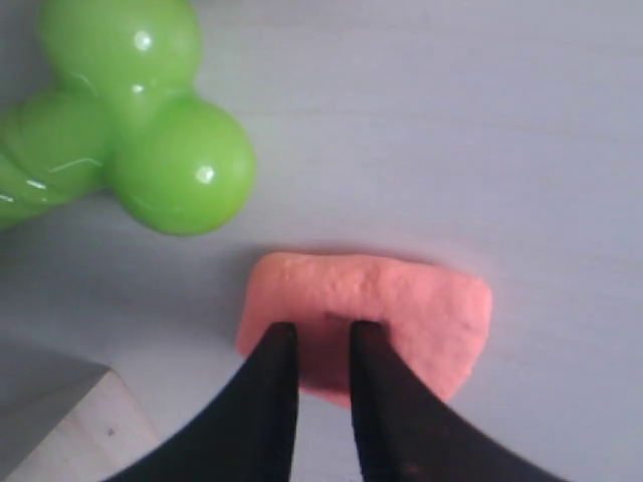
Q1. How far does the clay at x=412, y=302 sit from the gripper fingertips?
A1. 26 millimetres

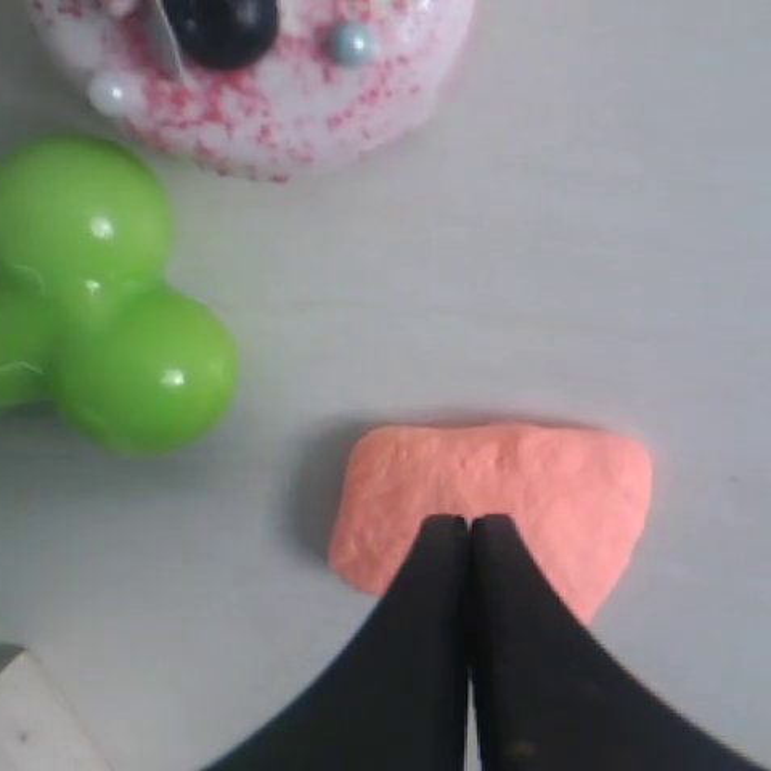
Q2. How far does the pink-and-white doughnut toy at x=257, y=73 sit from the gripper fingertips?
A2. 79 millimetres

